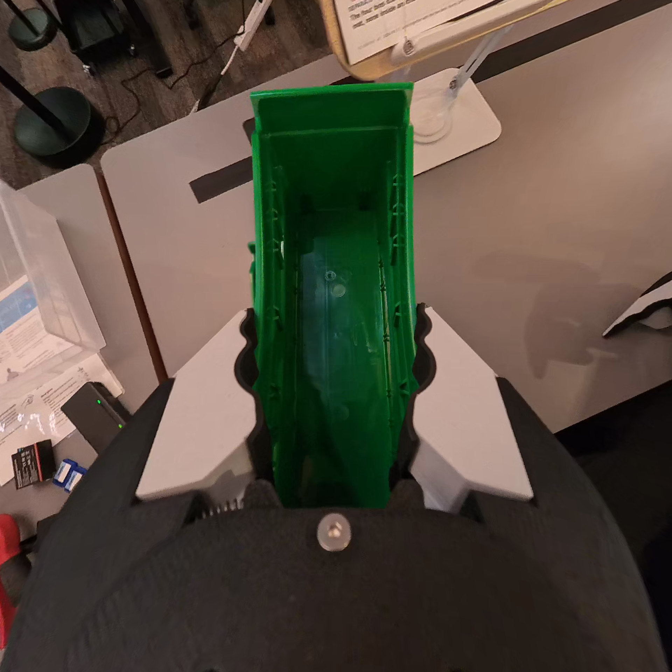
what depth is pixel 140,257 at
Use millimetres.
I'd estimate 485 millimetres.

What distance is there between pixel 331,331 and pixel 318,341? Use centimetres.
Around 1.3 centimetres.

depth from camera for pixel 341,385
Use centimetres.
It's 20.3 centimetres away.

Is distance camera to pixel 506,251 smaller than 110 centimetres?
yes

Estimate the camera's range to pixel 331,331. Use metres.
Roughly 0.213 metres from the viewpoint.

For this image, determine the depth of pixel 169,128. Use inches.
It's roughly 20.9 inches from the lens.

